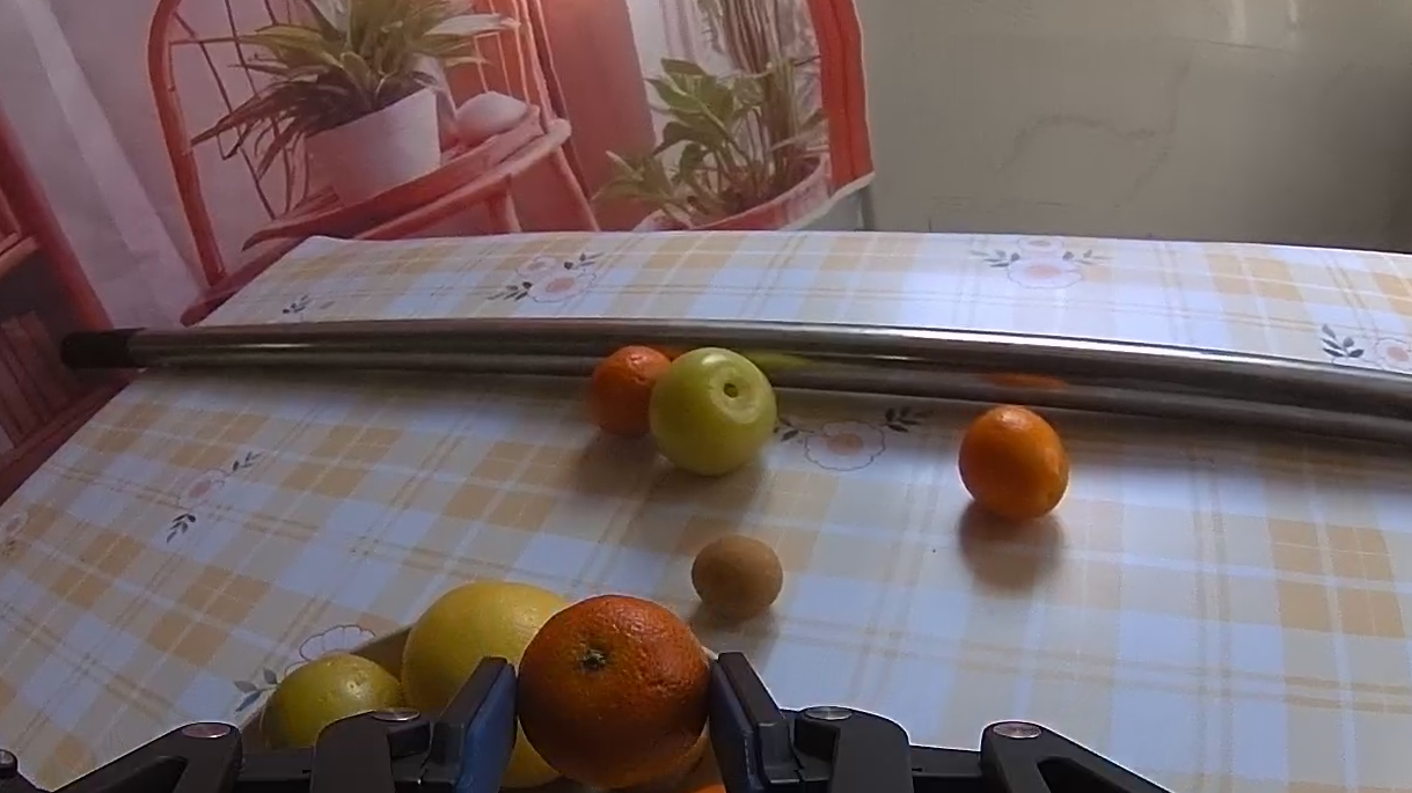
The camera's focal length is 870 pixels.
Could a parallel gripper set to 0.08 metres close around the green apple at pixel (712, 402)? Return JSON. Answer: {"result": true}
0.042 metres wide hole, the small brown fruit at pixel (739, 570) pass or not
Return JSON. Answer: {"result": true}
how far between the steel rod at pixel (1260, 391) and the small brown fruit at pixel (739, 570)
Report lengths in m. Return JSON. Answer: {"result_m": 0.208}
